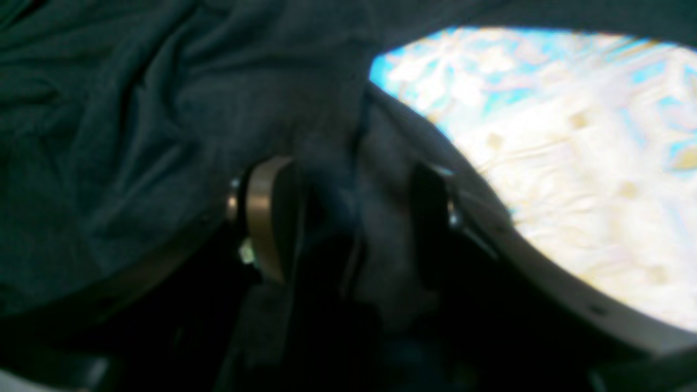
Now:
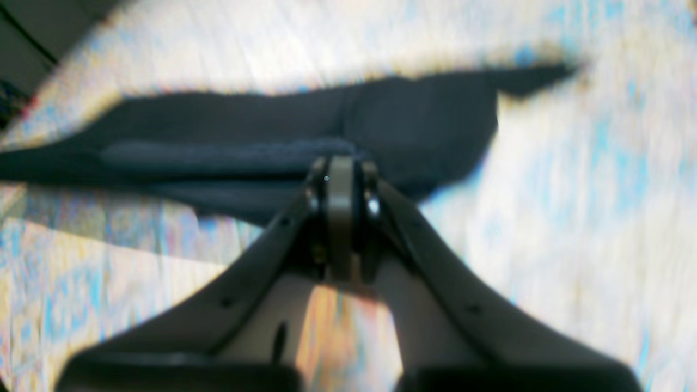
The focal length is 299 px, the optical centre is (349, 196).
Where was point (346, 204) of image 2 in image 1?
moved
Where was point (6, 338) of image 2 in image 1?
out of view
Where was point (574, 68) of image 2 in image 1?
out of view
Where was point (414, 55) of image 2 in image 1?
out of view
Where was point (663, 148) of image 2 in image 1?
out of view
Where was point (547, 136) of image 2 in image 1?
out of view
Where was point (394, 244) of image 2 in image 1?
on the gripper
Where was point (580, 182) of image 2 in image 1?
out of view
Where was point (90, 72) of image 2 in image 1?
out of view
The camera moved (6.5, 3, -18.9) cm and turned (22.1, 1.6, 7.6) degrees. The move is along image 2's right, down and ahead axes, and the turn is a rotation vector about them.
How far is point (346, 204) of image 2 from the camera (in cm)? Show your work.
Match in image 1: it moved, so can't triangulate
Depth ≈ 9.4 cm
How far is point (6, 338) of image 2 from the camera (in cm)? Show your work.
Match in image 1: out of view, so can't triangulate
Depth ≈ 35.3 cm
